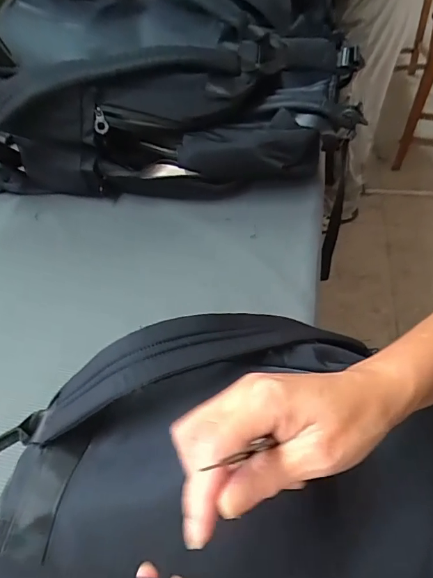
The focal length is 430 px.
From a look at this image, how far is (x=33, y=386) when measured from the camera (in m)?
0.496

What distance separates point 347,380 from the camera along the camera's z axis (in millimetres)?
230

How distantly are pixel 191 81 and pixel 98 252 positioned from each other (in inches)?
10.23

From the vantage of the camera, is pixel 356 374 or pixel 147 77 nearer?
pixel 356 374

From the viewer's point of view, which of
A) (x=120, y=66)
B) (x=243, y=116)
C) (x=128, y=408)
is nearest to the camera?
(x=128, y=408)

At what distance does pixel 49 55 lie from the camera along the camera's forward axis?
0.662 metres

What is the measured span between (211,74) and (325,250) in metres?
0.305

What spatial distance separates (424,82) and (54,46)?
1.807 m

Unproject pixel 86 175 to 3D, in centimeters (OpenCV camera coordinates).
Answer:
(-18.6, -16.2, 62.5)

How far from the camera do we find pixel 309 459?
7.85 inches

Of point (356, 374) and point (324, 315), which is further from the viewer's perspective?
point (324, 315)

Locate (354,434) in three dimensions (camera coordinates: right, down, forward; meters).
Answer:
(0.066, 0.070, 0.208)

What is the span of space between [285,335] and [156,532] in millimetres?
187

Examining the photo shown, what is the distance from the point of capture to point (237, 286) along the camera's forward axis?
51.8 cm

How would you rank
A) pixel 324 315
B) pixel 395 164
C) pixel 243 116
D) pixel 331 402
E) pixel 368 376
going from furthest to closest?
pixel 395 164, pixel 324 315, pixel 243 116, pixel 368 376, pixel 331 402

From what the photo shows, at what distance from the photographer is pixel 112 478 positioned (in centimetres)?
31.3

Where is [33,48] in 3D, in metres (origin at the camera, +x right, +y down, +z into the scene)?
(-0.276, -0.361, 0.666)

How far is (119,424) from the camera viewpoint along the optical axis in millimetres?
338

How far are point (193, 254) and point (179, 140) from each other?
0.543 ft

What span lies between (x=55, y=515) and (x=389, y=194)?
208.0cm

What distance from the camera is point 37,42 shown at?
2.175 feet

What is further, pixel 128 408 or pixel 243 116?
pixel 243 116

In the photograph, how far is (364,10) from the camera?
1.231 m
